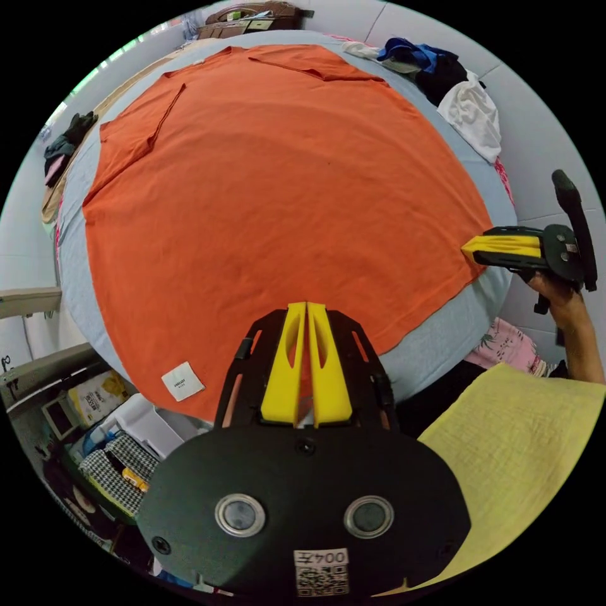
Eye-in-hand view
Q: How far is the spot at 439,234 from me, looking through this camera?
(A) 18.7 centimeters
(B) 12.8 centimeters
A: A
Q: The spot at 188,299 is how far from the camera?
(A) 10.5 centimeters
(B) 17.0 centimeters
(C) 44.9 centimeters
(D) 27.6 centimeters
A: B
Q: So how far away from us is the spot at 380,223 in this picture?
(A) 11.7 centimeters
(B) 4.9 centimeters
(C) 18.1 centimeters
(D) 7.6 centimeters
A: C
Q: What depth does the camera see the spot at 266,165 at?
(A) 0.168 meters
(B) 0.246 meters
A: A
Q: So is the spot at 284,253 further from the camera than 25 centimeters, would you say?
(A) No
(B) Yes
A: A
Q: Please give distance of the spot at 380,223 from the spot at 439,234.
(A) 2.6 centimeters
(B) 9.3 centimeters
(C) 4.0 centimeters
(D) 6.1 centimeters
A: B
